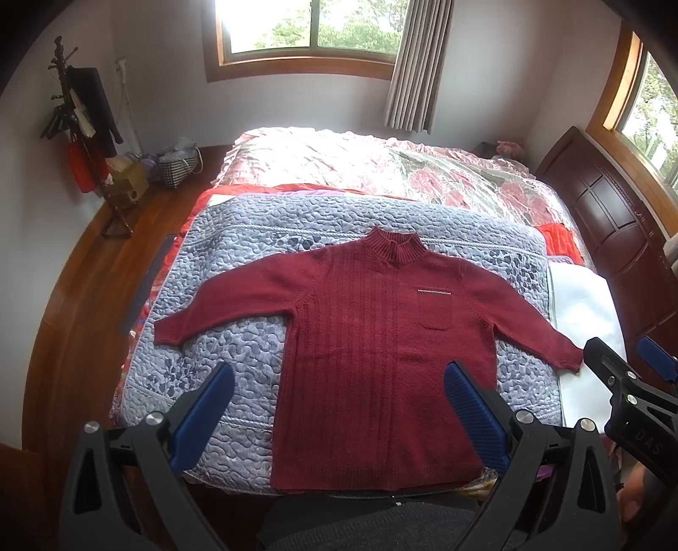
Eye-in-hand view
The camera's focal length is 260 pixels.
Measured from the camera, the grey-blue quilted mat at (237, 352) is 0.48 metres away.
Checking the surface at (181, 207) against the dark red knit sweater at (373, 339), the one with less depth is the dark red knit sweater at (373, 339).
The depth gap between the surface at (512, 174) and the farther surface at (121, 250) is 0.25 metres.
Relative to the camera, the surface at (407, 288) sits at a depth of 0.60 metres.
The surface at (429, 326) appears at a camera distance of 0.55 metres.
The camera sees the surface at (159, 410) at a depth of 0.45 metres.
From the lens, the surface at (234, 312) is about 0.52 metres away.
